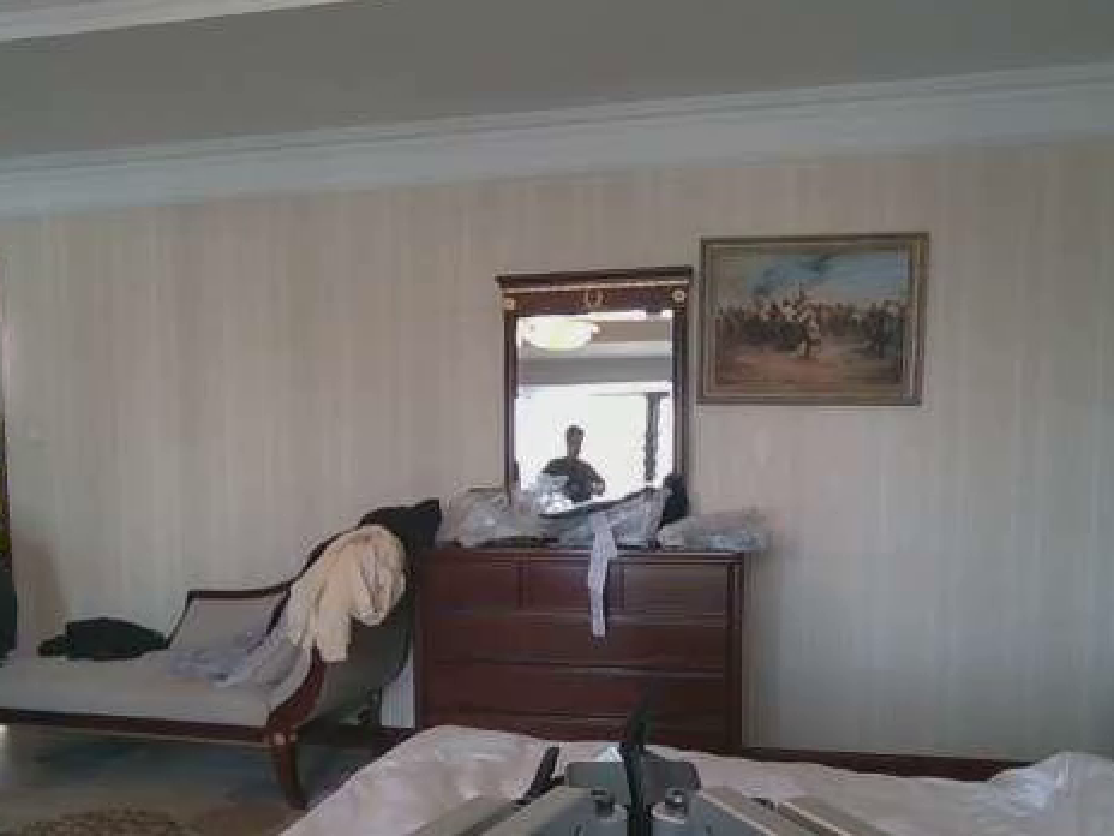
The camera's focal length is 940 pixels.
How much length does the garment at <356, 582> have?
Approximately 0.48 m.

